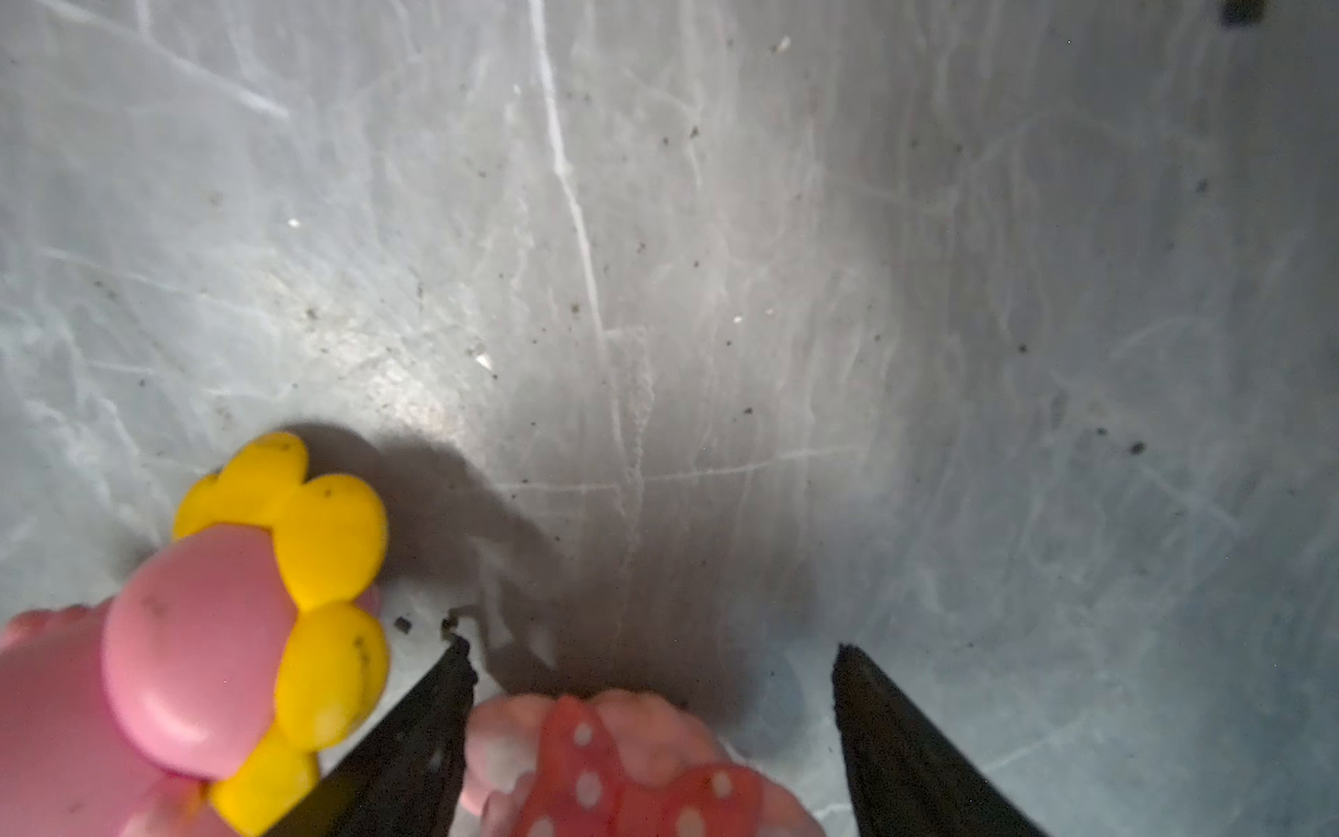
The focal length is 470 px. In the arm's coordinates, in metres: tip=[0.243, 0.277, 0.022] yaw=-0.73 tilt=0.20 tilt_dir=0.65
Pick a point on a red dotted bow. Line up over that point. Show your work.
Red dotted bow: at (608, 755)
Where the gripper would land: (648, 673)
Offset right in the image ≈ -0.006 m
Offset up in the image ≈ 0.000 m
Image right, in the arm's axes = (cos(yaw), sin(yaw)) = (cos(-0.73), sin(-0.73)) = (0.745, -0.667)
Image up, in the arm's axes = (-sin(yaw), cos(yaw)) = (0.667, 0.745)
Move = offset right × image right + offset up × image up = -0.006 × (0.745, -0.667) + 0.000 × (0.667, 0.745) = (-0.004, 0.004) m
Goal = tip + move = (0.243, 0.277) + (-0.004, 0.004) = (0.239, 0.281) m
Distance to move = √((-0.004)² + 0.004²) = 0.006 m
Lined up before the move (within 0.02 m)? 0.006 < 0.02, so yes
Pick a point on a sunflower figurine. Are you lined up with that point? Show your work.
Sunflower figurine: at (319, 536)
Where the gripper would land: (648, 673)
Offset right in the image ≈ -0.052 m
Offset up in the image ≈ 0.035 m
Image right, in the arm's axes = (cos(yaw), sin(yaw)) = (cos(-0.73), sin(-0.73)) = (0.745, -0.667)
Image up, in the arm's axes = (-sin(yaw), cos(yaw)) = (0.667, 0.745)
Move = offset right × image right + offset up × image up = -0.052 × (0.745, -0.667) + 0.035 × (0.667, 0.745) = (-0.015, 0.061) m
Goal = tip + move = (0.243, 0.277) + (-0.015, 0.061) = (0.228, 0.338) m
Distance to move = √((-0.015)² + 0.061²) = 0.063 m
Lined up (within 0.02 m)? 0.063 ≥ 0.02, so no
